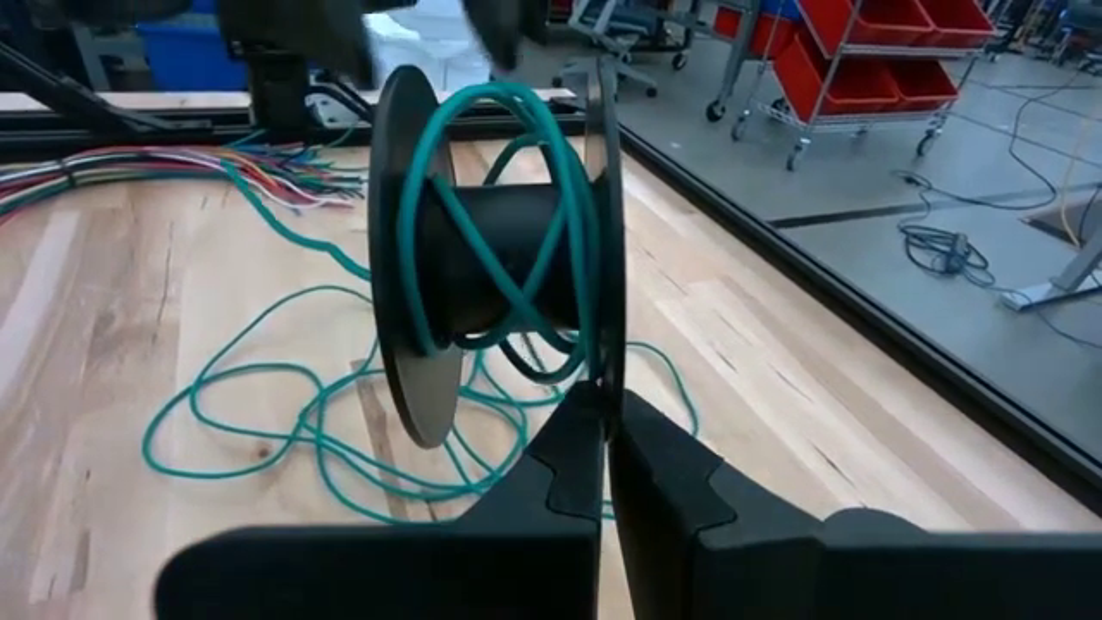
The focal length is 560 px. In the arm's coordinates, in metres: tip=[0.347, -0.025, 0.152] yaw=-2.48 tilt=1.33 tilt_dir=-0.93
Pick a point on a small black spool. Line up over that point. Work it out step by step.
Small black spool: pixel (510, 209)
Going straight down, the gripper lands at: (607, 407)
Gap right in the image ≈ -0.021 m
Gap up in the image ≈ 0.028 m
Image right, in the arm's axes = (cos(yaw), sin(yaw)) = (cos(-2.48), sin(-2.48)) = (-0.789, -0.614)
Image up, in the arm's axes = (-sin(yaw), cos(yaw)) = (0.614, -0.789)
Move = gap right × image right + gap up × image up = -0.021 × (-0.789, -0.614) + 0.028 × (0.614, -0.789) = (0.034, -0.009) m
Target = tip + move = (0.347, -0.025) + (0.034, -0.009) = (0.381, -0.034) m
Length of the move = √(0.034² + (-0.009)²) = 0.035 m
Lined up to begin with (within 0.02 m)? 0.035 ≥ 0.02, so no
